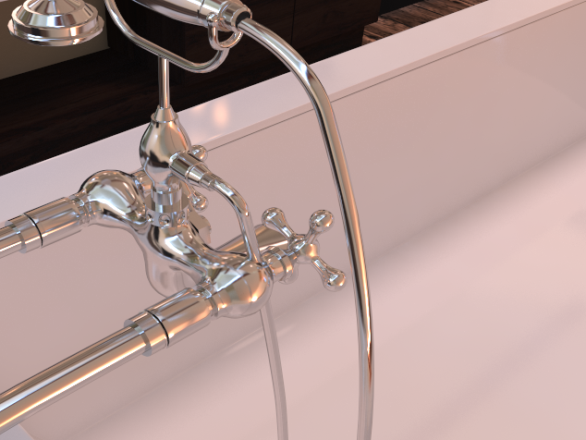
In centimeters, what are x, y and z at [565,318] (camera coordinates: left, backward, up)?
(-46, -141, -17)

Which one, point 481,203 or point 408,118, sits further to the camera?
point 481,203

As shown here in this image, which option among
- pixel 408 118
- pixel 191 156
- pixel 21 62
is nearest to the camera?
pixel 191 156

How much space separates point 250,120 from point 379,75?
0.26 m

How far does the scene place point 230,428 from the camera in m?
1.16

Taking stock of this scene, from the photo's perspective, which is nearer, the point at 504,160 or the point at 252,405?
the point at 252,405

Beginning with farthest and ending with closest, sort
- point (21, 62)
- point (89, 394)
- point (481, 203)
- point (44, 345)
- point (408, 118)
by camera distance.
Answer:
point (21, 62), point (481, 203), point (408, 118), point (89, 394), point (44, 345)

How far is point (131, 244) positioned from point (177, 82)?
50.1 inches

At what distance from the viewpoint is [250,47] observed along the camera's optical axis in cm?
236

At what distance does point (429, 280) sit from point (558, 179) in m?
0.50

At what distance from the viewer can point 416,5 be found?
11.5 feet

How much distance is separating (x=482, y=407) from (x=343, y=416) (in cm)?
21

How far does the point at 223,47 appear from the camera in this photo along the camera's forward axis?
0.49 meters

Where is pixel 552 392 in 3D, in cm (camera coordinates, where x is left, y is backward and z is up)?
(-40, -127, -26)

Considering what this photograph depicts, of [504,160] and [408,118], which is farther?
[504,160]

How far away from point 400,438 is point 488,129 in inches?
28.2

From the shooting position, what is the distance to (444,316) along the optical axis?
1.39 m

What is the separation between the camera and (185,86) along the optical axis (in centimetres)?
225

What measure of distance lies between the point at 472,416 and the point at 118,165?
2.08 ft

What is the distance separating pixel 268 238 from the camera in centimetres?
75

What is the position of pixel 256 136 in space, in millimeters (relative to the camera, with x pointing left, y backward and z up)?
(51, -1136, 116)

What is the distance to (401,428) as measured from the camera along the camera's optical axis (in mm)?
1189

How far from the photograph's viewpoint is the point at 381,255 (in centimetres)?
152
